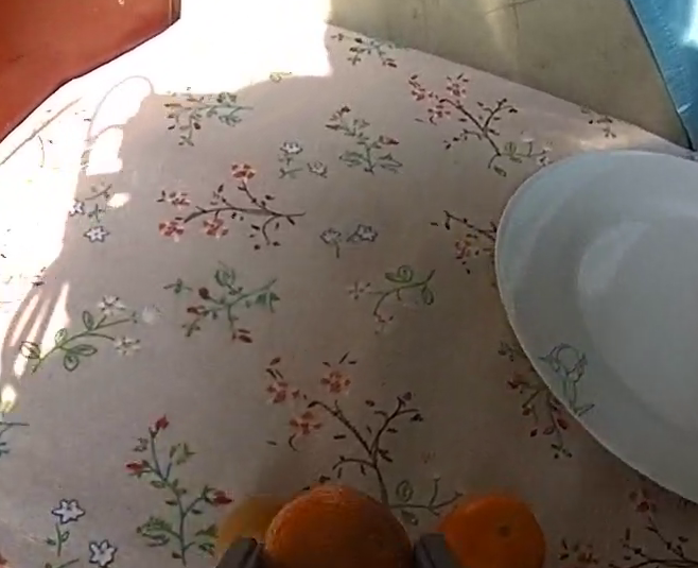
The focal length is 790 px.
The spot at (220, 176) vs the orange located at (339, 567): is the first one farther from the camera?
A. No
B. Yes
B
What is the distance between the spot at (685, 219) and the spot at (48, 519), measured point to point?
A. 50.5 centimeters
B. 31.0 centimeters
B
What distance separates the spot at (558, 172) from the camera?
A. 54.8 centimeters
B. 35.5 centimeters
B
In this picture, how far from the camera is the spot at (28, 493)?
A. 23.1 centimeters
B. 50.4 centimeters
A
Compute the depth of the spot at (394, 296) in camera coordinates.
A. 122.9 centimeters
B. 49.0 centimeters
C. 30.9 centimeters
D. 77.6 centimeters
C
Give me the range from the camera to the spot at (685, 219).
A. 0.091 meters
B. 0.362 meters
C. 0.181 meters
B
